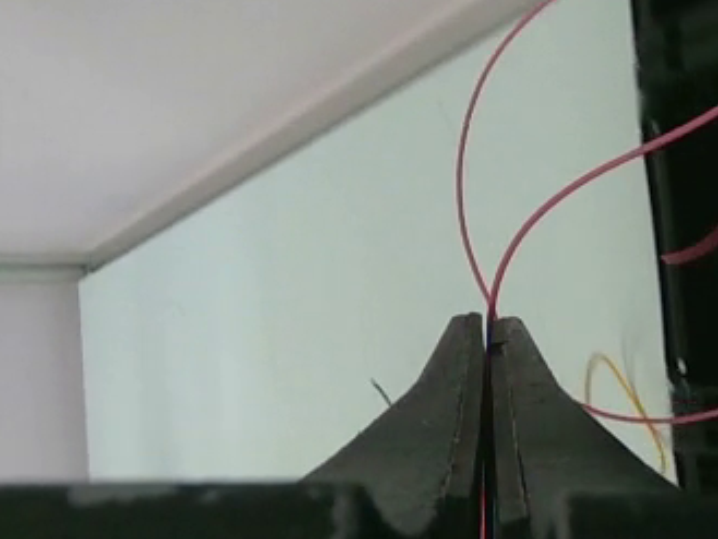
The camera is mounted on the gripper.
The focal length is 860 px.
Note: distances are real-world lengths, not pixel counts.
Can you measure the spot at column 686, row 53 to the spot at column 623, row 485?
8.9 in

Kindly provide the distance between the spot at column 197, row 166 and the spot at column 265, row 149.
3.7 in

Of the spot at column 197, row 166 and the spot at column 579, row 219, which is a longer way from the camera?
the spot at column 197, row 166

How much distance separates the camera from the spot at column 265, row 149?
27.0 in

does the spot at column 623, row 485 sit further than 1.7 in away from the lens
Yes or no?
yes

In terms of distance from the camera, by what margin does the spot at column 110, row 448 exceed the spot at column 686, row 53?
27.2 in

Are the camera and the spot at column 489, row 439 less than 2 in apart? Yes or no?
no

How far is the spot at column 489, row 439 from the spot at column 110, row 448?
36.2 in

